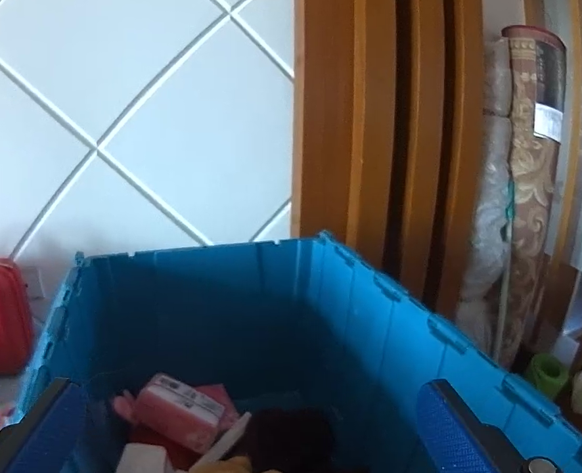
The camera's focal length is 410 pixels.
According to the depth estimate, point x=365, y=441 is 49.7 centimeters from the camera.
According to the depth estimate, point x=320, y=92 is 82.0 centimeters from the camera.
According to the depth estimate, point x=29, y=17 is 64.6 centimeters from the camera.
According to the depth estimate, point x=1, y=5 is 60.9 centimeters from the camera.
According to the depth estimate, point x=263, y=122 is 90.9 centimeters from the camera.
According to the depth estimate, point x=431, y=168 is 92.7 centimeters from the camera.
